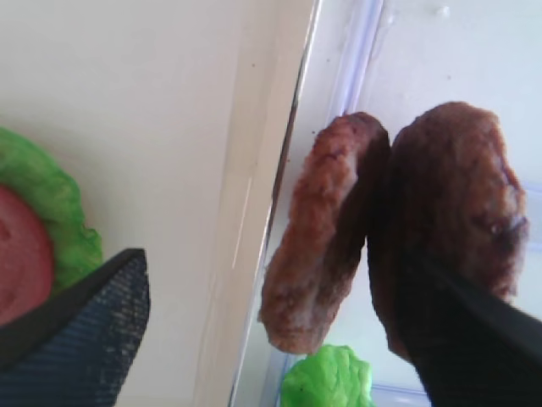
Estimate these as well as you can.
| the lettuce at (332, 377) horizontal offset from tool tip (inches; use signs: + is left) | -1.2 |
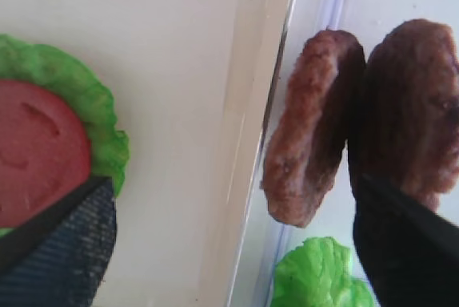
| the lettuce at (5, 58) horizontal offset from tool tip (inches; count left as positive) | +4.6 |
